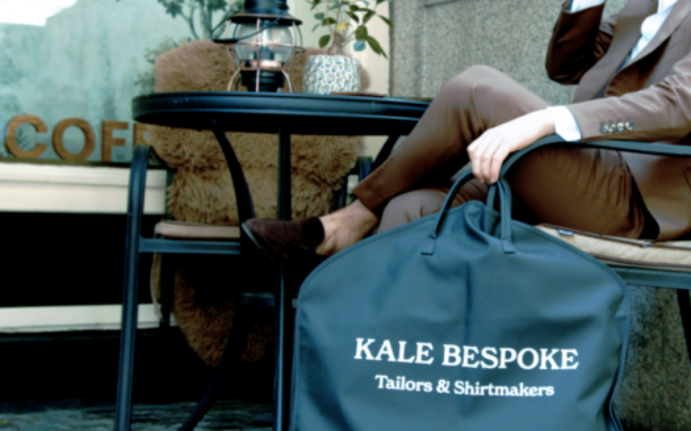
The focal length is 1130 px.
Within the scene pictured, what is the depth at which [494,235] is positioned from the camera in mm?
2031

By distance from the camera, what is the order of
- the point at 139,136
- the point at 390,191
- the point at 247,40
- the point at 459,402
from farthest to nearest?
1. the point at 139,136
2. the point at 247,40
3. the point at 390,191
4. the point at 459,402

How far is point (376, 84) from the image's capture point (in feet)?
13.4

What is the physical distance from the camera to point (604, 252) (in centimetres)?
221

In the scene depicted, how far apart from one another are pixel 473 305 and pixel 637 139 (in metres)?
0.52

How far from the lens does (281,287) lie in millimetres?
2454

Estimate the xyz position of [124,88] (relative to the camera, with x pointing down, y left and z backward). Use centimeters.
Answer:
(-43, 75, -390)

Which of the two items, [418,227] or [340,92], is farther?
[340,92]

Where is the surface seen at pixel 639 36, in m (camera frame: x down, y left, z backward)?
(-0.43, -0.70, -2.66)

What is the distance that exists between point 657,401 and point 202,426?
3.99 feet

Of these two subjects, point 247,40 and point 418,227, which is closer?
point 418,227

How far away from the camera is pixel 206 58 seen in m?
3.42

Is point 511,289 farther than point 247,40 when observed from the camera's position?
No

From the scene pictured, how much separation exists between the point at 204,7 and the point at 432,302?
91.6 inches

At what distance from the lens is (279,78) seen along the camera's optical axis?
3.07m

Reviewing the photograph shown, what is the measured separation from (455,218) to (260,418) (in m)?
1.43

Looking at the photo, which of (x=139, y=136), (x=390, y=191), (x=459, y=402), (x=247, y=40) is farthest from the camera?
(x=139, y=136)

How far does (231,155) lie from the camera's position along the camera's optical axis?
2.88 meters

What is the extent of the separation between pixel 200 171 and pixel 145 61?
68 cm

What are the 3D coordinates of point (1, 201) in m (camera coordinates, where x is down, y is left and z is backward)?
(-0.04, 1.03, -3.46)

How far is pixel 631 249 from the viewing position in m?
2.23

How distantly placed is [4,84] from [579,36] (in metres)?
1.91

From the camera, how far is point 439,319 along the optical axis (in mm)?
1984
